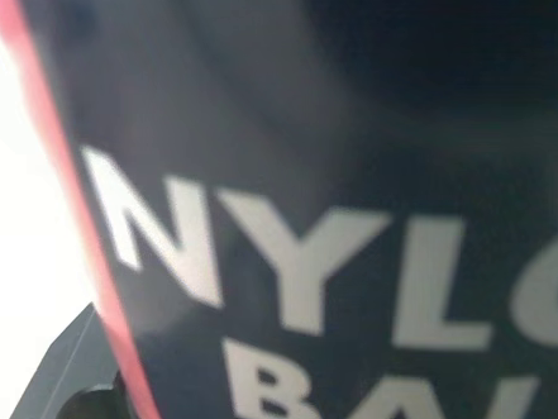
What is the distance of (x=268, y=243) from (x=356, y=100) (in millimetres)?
17

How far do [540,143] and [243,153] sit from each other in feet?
0.085

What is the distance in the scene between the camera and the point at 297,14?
40 mm

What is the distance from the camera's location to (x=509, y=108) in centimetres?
4.0

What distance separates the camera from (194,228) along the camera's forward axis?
5.3 centimetres

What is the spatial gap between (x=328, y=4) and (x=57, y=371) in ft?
0.178

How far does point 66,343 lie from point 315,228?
0.134 feet

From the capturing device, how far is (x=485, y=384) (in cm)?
5.6

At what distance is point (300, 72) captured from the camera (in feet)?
0.136

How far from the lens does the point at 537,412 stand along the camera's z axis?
0.059 meters

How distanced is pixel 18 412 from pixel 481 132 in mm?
60

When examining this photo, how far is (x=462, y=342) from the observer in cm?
5.2

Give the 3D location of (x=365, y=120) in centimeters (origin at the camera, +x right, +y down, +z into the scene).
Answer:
(0.7, -0.8, 4.2)

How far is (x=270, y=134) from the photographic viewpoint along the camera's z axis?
1.76 inches

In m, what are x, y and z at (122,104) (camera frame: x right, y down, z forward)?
(-0.015, -0.010, 0.049)

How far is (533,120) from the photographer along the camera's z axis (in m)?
0.040

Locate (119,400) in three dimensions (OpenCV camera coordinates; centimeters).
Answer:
(-2.0, 2.4, 6.4)

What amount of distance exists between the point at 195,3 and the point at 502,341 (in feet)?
0.147
